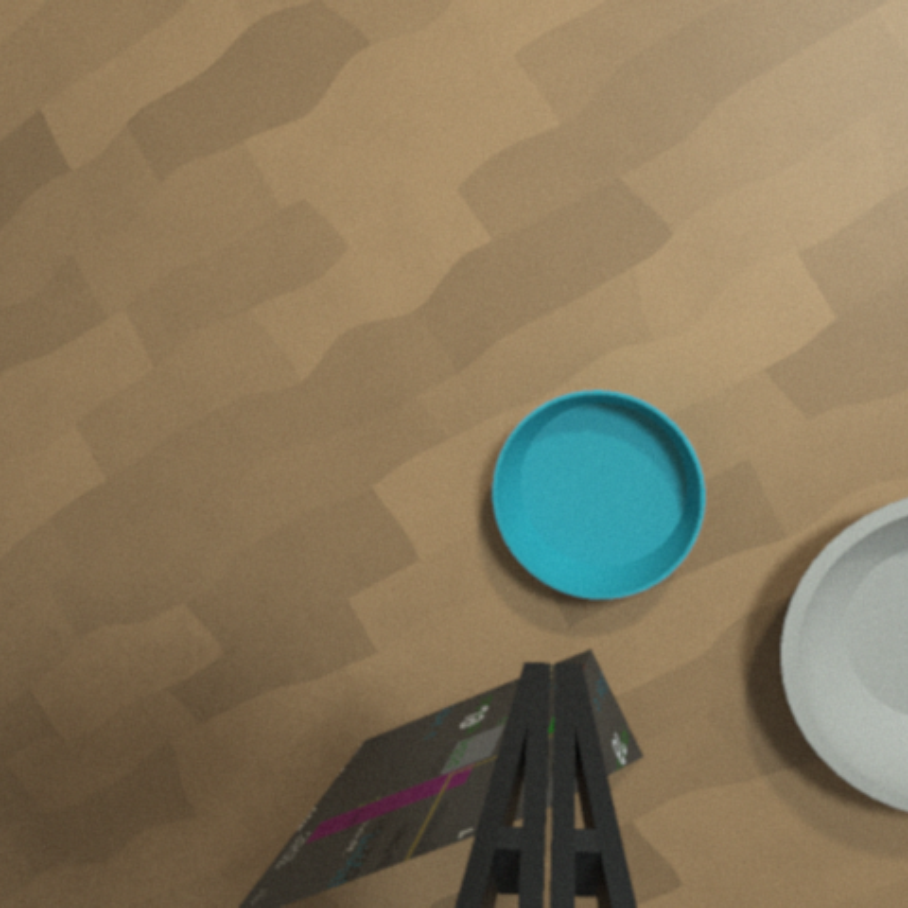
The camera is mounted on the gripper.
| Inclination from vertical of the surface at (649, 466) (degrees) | 90 degrees |
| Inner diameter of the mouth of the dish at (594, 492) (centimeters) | 5.8 cm |
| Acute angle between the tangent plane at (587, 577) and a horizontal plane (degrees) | 73 degrees |
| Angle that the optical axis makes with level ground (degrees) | 72 degrees |
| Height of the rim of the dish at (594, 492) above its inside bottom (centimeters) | 1.5 cm |
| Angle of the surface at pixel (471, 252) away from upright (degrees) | 90 degrees |
